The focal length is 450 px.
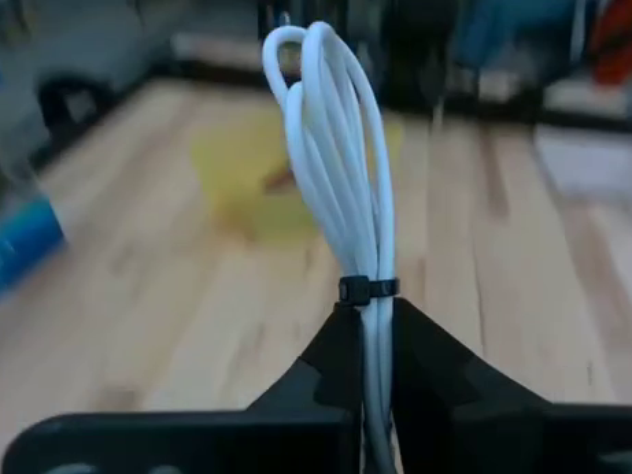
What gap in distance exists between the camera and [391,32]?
56.8 cm

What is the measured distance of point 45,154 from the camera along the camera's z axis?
486mm

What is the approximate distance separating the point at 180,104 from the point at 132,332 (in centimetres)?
38.5

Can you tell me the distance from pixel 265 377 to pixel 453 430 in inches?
10.31

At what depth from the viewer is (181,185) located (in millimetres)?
469

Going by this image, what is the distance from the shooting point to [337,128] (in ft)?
0.318

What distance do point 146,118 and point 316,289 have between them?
36.2cm

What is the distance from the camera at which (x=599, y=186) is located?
1.593 feet

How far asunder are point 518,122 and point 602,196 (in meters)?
0.168

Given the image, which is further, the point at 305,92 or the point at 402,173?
the point at 402,173

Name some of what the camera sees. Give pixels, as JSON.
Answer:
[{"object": "black tie", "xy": [357, 289]}]

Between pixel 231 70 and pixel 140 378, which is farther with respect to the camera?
pixel 231 70

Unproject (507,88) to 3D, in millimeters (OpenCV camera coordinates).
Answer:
(278, -215, 635)

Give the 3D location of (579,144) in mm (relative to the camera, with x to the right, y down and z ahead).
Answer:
(337, -119, 558)

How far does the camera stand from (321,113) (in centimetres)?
9.4

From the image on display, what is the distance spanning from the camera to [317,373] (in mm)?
68

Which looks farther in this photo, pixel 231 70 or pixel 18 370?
pixel 231 70

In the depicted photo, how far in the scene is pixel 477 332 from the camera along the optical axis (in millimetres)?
338
